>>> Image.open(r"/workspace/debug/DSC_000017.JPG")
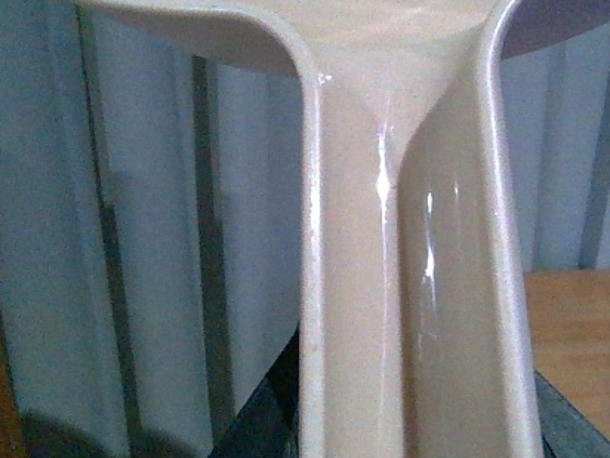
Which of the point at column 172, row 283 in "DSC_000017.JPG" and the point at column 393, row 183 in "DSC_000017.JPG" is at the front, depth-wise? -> point at column 393, row 183 in "DSC_000017.JPG"
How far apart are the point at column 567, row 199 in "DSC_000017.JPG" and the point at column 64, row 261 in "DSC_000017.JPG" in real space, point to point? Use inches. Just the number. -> 28.1
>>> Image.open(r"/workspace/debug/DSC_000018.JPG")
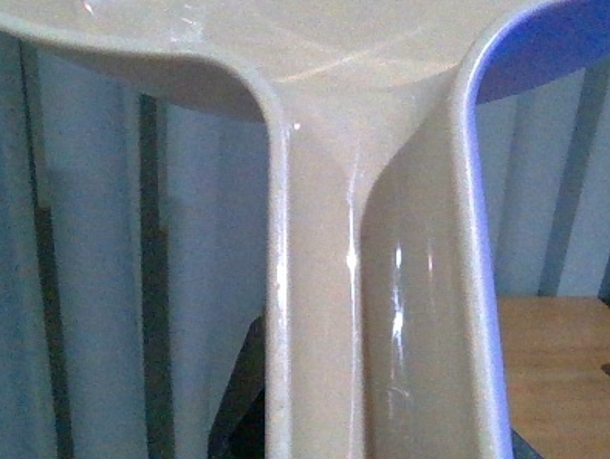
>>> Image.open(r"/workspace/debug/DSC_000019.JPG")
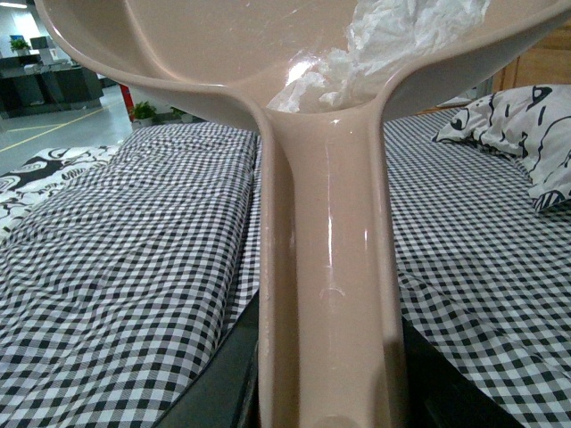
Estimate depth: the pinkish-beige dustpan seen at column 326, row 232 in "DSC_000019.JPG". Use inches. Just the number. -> 3.5
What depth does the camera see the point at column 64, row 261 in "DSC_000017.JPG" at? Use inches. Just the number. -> 31.3
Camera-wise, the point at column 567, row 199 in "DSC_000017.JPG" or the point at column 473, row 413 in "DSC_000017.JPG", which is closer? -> point at column 473, row 413 in "DSC_000017.JPG"
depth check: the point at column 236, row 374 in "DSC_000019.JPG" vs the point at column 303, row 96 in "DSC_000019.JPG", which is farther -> point at column 303, row 96 in "DSC_000019.JPG"
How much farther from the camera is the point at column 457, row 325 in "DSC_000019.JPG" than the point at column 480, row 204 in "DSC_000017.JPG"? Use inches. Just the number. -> 16.5
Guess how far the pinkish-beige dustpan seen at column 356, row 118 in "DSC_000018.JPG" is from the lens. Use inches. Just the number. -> 4.1
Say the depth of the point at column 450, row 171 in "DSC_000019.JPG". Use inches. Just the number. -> 38.8
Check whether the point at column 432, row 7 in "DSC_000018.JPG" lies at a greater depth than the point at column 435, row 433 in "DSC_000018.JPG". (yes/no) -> Yes.
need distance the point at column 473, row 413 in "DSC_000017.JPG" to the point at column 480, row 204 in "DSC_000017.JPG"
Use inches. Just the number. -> 1.0
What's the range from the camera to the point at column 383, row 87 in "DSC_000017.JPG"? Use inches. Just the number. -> 3.9
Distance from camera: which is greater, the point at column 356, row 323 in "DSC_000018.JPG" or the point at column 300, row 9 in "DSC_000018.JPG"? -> point at column 300, row 9 in "DSC_000018.JPG"
